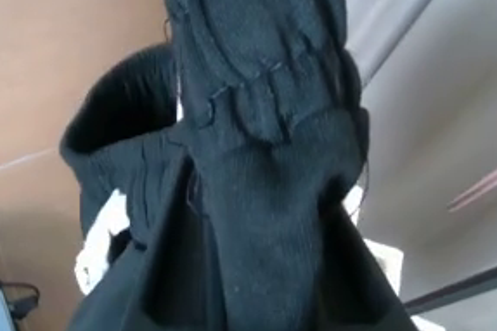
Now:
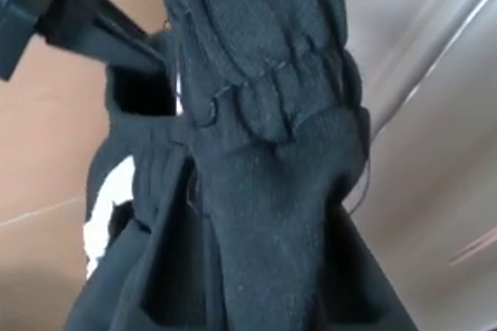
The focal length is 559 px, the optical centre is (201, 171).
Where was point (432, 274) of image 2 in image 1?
[437, 213]
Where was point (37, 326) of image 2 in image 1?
[38, 270]
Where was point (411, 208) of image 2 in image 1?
[416, 145]
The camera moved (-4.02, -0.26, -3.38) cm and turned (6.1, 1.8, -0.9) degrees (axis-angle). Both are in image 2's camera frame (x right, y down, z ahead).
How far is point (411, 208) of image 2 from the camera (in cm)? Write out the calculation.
Match in image 1: (416, 145)
Lens distortion: small
Corrected for the turn = (416, 145) rotated by (-6.1, -1.8, 0.9) degrees = (396, 208)
Disparity in x = 396 - 411 = -15 px
Pixels from centre = 396 - 201 = 195 px
Depth = (focal length * move right - pixels from centre * move ahead) / disparity = (559 * (-4.02) - 195 * (-3.38)) / (-15) = (-2247.18 - (-659.1)) / (-15) = -1588.08 / (-15) = 105.9 cm
